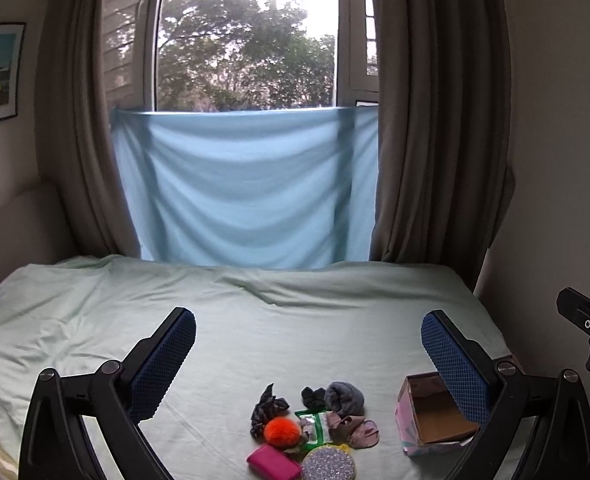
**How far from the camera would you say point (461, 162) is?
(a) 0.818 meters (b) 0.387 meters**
(a)

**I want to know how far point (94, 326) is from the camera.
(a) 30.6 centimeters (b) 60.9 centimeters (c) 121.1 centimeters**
(b)

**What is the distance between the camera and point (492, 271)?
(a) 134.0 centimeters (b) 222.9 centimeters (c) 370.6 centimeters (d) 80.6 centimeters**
(d)

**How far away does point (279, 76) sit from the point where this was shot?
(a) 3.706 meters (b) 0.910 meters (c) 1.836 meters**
(b)

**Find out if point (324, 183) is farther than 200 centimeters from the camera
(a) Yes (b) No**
(b)

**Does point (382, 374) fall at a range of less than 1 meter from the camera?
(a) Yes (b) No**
(a)

